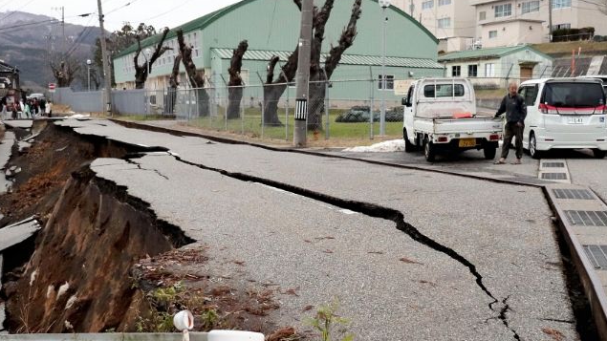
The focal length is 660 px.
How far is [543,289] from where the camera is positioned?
5.24m

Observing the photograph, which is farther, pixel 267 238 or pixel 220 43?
pixel 220 43

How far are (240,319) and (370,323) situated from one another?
920mm

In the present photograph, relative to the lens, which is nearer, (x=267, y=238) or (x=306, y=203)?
(x=267, y=238)

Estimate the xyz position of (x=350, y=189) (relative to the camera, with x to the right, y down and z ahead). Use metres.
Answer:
(0.77, 0.32, 10.84)

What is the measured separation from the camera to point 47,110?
52922 millimetres

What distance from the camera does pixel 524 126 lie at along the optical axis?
1565cm

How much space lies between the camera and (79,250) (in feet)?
35.7

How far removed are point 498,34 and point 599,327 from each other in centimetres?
6953

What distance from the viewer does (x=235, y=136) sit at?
2598 cm

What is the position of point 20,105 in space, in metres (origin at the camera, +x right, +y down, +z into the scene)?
(-25.60, -5.87, 60.32)

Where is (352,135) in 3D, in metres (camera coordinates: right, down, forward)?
(1.86, -1.35, 25.11)

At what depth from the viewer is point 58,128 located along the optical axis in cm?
3240

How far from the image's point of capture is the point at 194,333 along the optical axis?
3.53m

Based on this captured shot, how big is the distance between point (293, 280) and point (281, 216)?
9.96 feet

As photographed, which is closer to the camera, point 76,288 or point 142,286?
point 142,286

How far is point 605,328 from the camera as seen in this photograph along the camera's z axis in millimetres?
4214

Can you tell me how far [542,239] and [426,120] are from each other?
351 inches

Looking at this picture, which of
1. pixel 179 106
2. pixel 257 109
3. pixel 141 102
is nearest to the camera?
pixel 257 109

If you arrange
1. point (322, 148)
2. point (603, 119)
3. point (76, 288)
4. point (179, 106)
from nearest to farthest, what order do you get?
point (76, 288), point (603, 119), point (322, 148), point (179, 106)

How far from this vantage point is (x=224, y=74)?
163 ft

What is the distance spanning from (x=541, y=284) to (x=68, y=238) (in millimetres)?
8967

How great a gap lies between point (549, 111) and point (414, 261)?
34.4 ft
